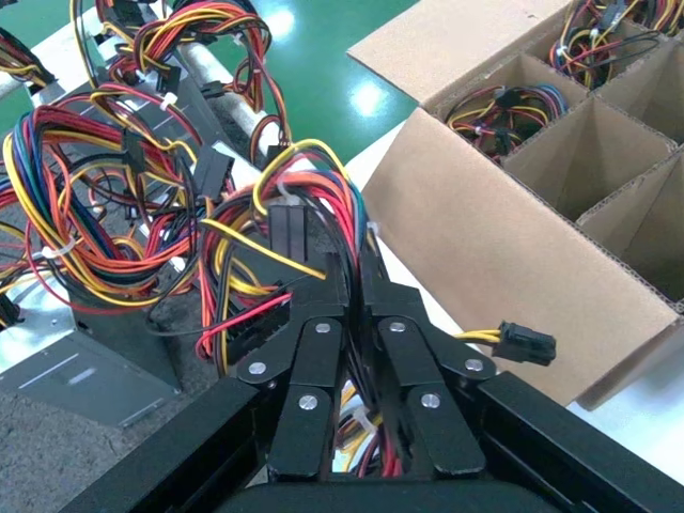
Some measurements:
the spot at <584, 72> or the spot at <310, 436> farther away: the spot at <584, 72>
the spot at <247, 424> distance from viewpoint: 10 cm
distance camera to the spot at <148, 395>: 38 cm
distance from camera to the spot at <560, 283>: 32 cm
